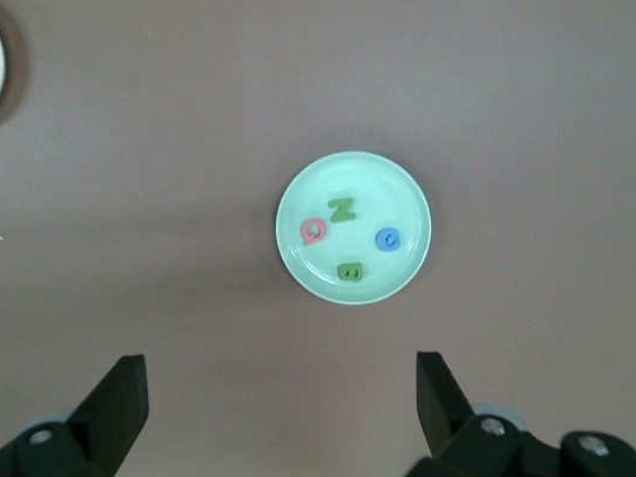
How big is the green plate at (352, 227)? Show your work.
Real size: about 19.8 cm
Edge pixels: (276, 227), (430, 227)
Size in pixels = 430 - 276 = 154 px
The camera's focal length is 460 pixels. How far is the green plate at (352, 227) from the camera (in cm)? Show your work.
Distance = focal length * real size / size in pixels = 460 * 19.8 / 154 = 59.1 cm
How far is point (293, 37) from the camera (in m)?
0.590
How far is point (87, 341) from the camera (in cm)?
65.1
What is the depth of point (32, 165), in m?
0.627
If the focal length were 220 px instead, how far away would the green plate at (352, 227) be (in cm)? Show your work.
Distance = focal length * real size / size in pixels = 220 * 19.8 / 154 = 28.3 cm
